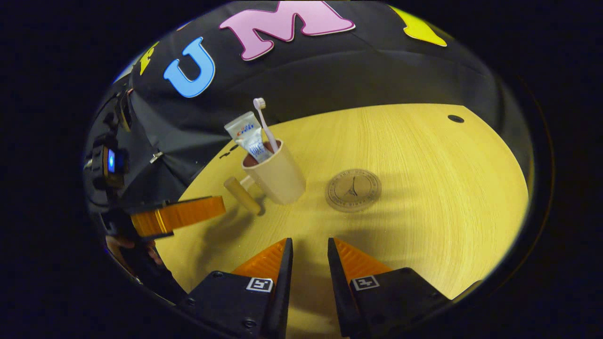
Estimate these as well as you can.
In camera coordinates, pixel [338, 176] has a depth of 25.1 centimetres.
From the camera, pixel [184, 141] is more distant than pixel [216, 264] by 41.9 centimetres.
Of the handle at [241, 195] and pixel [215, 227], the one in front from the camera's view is the handle at [241, 195].
